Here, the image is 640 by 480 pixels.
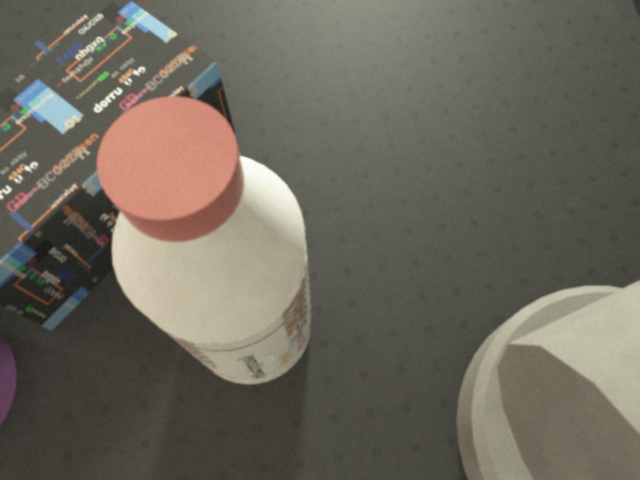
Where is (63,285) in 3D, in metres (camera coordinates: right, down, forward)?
(-0.113, 0.020, 0.255)

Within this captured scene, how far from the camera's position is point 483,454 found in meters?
0.22

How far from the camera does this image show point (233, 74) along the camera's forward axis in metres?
0.32

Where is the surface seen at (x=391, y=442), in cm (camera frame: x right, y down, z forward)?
(3.1, 8.9, 25.4)

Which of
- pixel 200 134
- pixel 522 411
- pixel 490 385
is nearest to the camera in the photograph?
pixel 200 134

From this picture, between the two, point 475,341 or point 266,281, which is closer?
point 266,281

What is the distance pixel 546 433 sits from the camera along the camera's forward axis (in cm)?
17.0

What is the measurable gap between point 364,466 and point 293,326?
0.09 metres

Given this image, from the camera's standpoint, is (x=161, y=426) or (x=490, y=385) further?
(x=161, y=426)

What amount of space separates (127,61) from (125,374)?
13.9 cm

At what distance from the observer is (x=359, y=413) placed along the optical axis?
0.847 feet

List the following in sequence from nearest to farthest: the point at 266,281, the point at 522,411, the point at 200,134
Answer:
1. the point at 200,134
2. the point at 266,281
3. the point at 522,411

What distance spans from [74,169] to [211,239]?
11.6 cm

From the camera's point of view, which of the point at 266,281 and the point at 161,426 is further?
the point at 161,426

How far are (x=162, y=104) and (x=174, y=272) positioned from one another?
41 millimetres

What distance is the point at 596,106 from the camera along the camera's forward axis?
316 mm

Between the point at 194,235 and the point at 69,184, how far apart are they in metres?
0.12

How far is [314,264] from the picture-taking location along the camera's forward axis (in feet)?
0.93

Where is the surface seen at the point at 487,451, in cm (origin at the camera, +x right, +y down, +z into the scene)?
(6.4, 8.0, 22.0)

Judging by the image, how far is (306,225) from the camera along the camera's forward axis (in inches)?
11.45

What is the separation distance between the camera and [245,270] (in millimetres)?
149

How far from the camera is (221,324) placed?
0.518 ft

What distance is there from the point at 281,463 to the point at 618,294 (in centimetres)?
15.5
